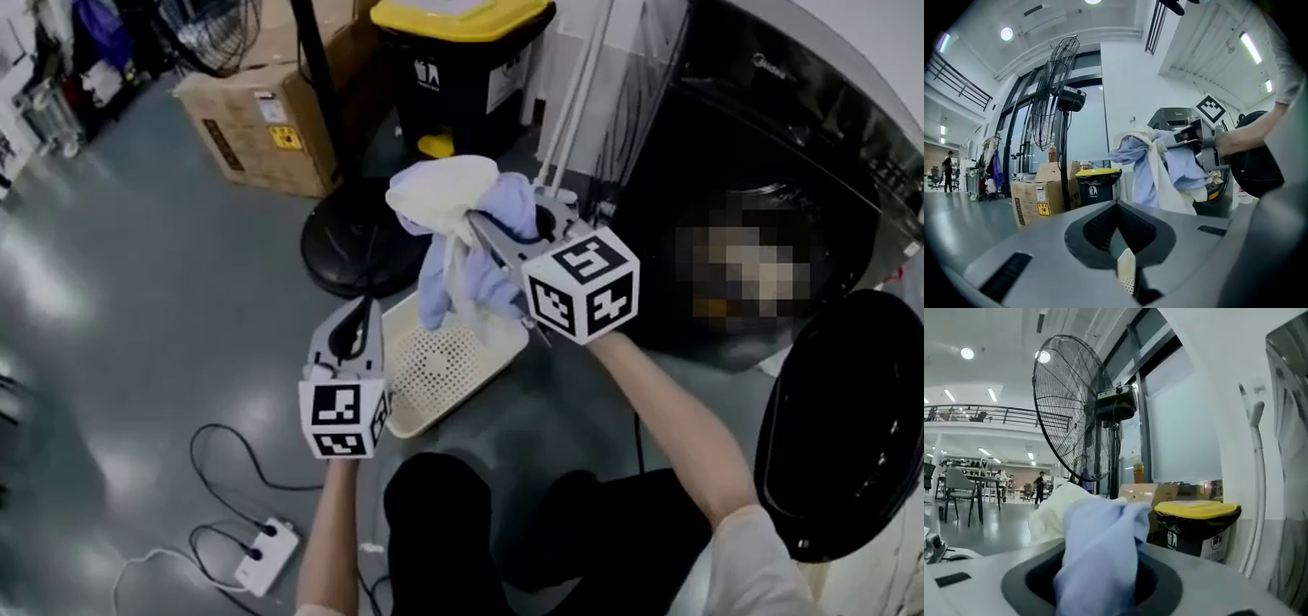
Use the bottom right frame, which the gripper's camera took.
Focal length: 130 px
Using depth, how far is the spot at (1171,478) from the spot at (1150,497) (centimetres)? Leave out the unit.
62.2
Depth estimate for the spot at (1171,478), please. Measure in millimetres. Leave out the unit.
1488
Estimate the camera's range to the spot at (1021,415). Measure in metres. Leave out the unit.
4.206
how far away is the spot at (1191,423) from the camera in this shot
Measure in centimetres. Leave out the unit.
133.6
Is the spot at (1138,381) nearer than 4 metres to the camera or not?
yes
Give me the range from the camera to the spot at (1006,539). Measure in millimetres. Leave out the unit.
952
